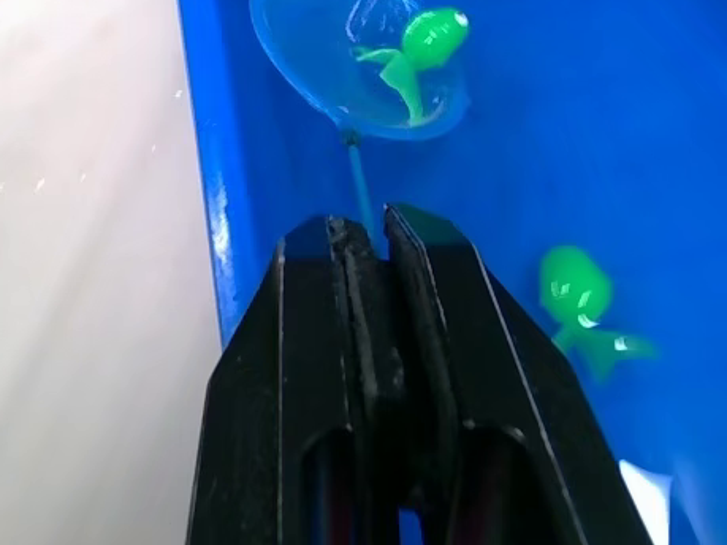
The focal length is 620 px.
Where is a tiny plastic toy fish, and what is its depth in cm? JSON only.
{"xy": [574, 285], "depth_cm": 16.6}
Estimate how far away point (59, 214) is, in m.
0.242
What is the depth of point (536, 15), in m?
0.218
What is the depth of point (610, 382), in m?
0.162
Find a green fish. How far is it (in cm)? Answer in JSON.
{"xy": [434, 35], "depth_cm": 19.0}
